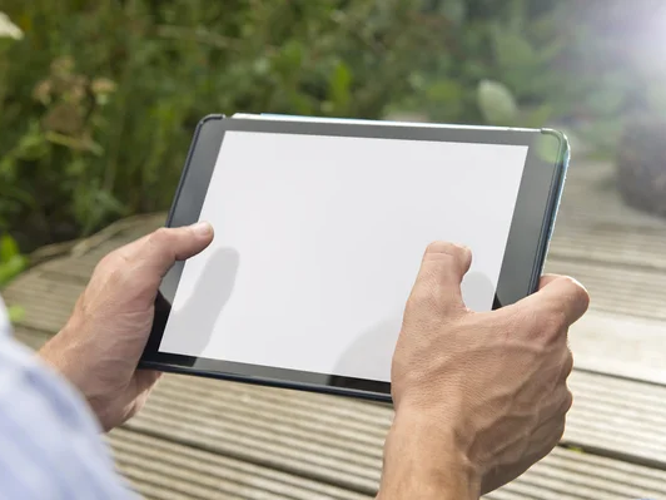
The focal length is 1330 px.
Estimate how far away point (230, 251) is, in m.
0.82
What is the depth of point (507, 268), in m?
0.75
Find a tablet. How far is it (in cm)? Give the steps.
Location: (343, 239)
Edge pixels: (155, 307), (565, 164)
Size in pixels = √((565 - 155)² + (307 - 164)²) = 434 px
Physical size ≈ 26.0 cm
Depth = focal length · physical size / size in pixels = 1330 · 26.0 / 434 = 79.7 cm
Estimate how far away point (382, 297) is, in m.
0.78
